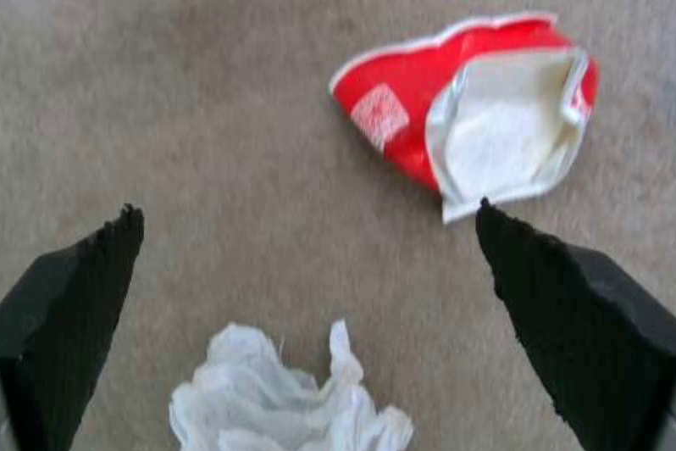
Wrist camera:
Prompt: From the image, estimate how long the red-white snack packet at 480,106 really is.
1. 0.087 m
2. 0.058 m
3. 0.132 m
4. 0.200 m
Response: 3

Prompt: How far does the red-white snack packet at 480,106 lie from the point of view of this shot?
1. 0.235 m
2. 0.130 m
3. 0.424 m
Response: 1

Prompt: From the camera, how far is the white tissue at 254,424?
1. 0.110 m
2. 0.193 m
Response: 2

